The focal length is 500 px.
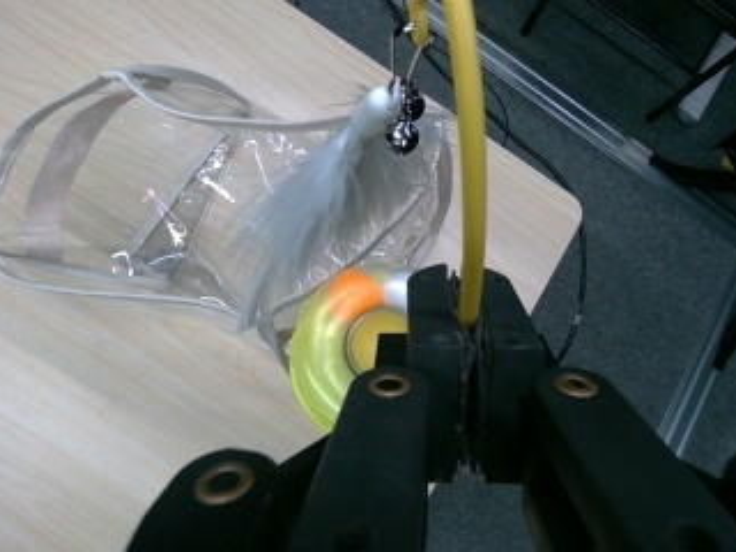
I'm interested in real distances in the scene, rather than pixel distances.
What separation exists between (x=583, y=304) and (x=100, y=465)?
1096mm

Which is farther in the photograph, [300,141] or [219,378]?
[300,141]

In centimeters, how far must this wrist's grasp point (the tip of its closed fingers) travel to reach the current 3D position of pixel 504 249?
44.8

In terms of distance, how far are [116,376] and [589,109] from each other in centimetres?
132.8

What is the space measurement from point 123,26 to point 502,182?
1.425 ft

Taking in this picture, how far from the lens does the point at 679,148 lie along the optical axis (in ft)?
4.379

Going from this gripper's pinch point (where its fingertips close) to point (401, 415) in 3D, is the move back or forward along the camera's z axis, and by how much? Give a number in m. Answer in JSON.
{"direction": "back", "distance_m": 0.043}

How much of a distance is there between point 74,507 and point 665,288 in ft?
4.319

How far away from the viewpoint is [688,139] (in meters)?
1.345

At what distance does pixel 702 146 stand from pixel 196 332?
1.472m

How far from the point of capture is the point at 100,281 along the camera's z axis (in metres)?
0.487

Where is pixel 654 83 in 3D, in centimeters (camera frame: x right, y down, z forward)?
(82.6, -55.5, 136.9)

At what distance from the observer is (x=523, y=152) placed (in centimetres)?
129.0

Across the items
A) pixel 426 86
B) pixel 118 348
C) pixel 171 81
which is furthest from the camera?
pixel 426 86

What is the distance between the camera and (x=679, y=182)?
1308 millimetres

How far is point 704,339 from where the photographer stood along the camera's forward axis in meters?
1.225

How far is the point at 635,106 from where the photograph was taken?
1349 millimetres

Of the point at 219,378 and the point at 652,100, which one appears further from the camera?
the point at 652,100

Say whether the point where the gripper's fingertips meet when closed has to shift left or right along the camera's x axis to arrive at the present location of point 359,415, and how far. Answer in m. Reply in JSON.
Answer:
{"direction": "left", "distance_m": 0.019}

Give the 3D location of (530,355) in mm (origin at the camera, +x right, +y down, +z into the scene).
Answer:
(26, 13, 78)

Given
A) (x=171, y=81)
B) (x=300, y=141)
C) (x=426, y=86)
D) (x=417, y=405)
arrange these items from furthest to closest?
(x=426, y=86), (x=300, y=141), (x=171, y=81), (x=417, y=405)

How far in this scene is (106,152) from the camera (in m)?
0.513

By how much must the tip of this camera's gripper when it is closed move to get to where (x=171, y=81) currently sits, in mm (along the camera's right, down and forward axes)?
(-169, -158, 285)

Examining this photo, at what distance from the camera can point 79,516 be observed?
44.6 centimetres

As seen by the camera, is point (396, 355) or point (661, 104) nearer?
point (396, 355)

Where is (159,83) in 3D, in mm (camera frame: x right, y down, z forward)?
(-155, -144, 386)

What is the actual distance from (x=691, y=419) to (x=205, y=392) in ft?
3.993
